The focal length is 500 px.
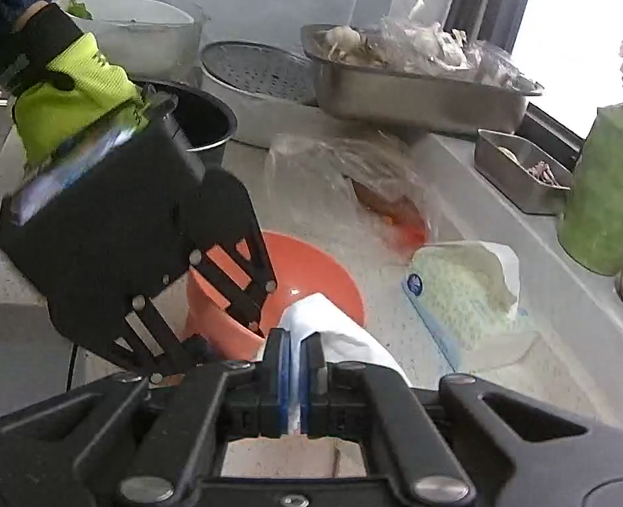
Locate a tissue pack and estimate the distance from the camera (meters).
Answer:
(461, 297), 0.417 meters

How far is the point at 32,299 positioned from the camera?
367 millimetres

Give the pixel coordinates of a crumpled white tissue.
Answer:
(332, 331)

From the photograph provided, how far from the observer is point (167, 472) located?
59mm

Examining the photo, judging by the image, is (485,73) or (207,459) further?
(485,73)

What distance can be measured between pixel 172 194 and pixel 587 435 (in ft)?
0.667

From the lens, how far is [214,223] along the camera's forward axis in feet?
0.848

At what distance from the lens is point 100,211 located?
210 millimetres

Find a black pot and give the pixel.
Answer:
(206, 125)

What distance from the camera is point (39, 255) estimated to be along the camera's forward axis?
0.664ft

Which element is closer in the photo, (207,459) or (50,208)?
(207,459)

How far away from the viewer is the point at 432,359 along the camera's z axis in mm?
435

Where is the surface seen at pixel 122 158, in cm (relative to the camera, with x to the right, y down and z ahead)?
(-8.2, -4.1, 20.3)

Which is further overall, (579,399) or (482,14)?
(482,14)

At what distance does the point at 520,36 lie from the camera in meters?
0.767

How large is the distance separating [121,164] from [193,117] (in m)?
0.369

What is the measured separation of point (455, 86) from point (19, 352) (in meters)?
0.567

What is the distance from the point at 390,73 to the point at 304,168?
0.512ft

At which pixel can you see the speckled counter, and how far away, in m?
(546, 370), 0.411 m

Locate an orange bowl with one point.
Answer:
(320,279)

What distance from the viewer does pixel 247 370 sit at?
101mm

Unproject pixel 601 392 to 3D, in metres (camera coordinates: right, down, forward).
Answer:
(0.245, 0.119, 0.358)

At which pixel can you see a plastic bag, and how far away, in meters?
(359, 177), 0.593 meters
